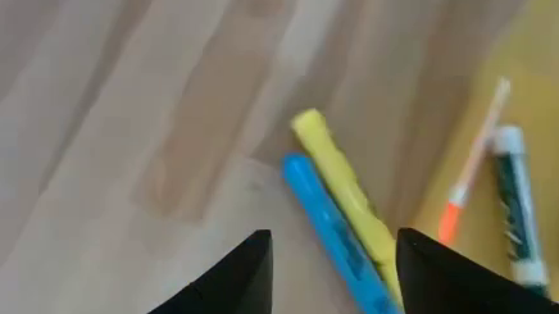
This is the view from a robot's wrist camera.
Question: The orange marker seen at (449, 221), left of the hand or right of it?
Answer: right

Question: Do I correct left or right to get aligned with the green-capped marker seen at (508, 139)?
Answer: right

Question: does the long yellow marker seen at (309, 124) fall within 0.06 m of gripper tips
(yes/no)
Answer: no

Question: Advance the TCP 0.23 m along its approach direction: would it remain short of the orange marker seen at (449, 221)? (yes/no)
Answer: no

